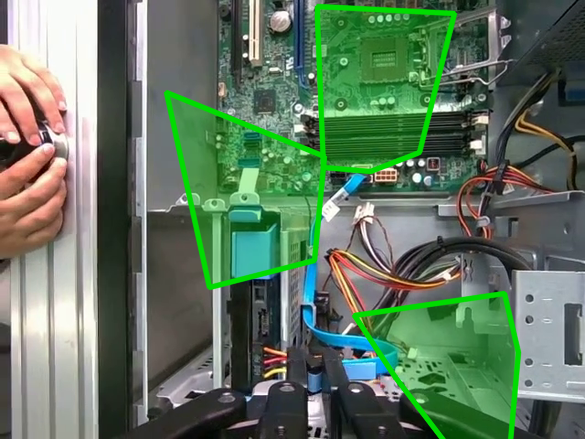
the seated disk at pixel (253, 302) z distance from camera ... 0.204 metres
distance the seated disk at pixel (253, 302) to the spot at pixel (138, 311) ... 0.065 metres
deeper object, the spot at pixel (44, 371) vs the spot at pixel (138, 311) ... the spot at pixel (44, 371)
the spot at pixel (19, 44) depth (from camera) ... 0.416 metres
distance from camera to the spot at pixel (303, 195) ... 0.343 metres
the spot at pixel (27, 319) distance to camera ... 0.419 metres
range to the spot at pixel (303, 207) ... 0.345 metres
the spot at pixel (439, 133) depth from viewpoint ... 0.309 metres
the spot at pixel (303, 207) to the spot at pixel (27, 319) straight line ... 0.353 metres
